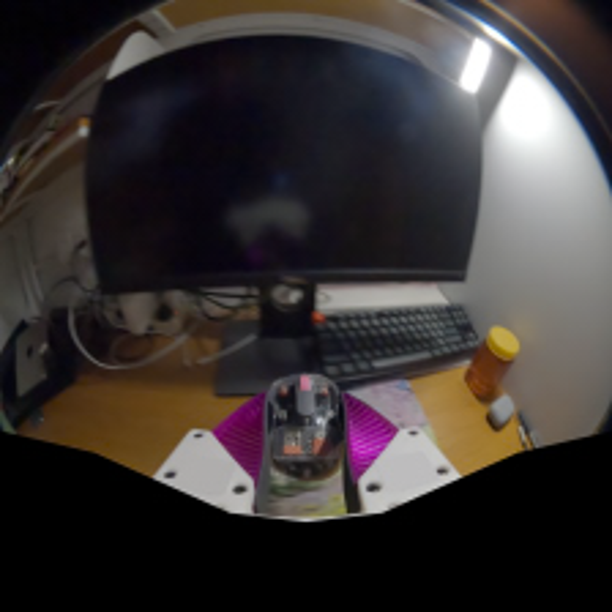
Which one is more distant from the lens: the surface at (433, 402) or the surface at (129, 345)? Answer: the surface at (129, 345)
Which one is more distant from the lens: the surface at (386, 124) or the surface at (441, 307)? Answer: the surface at (441, 307)
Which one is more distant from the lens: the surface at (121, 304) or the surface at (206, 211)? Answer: the surface at (121, 304)
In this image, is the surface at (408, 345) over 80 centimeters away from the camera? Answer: nope
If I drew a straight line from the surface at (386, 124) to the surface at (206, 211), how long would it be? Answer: 22.3 centimeters
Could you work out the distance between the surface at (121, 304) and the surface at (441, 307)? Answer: 65.2 centimeters
